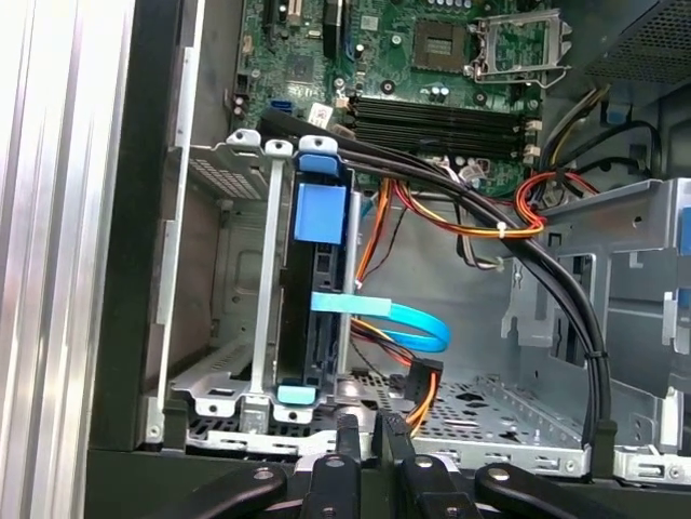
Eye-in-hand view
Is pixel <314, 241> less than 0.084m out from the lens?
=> No
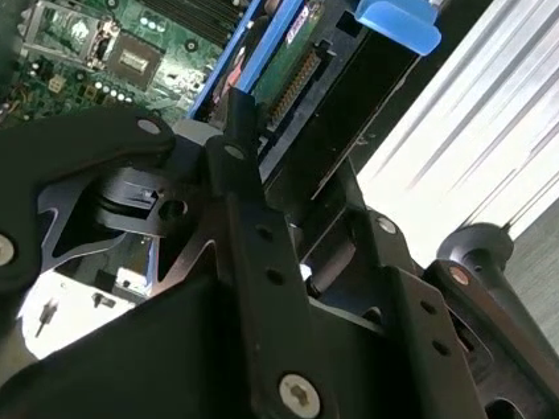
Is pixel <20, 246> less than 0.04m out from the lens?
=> No
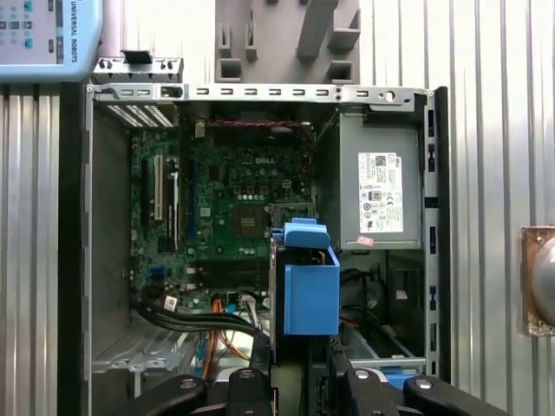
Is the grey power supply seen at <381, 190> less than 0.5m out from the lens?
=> Yes
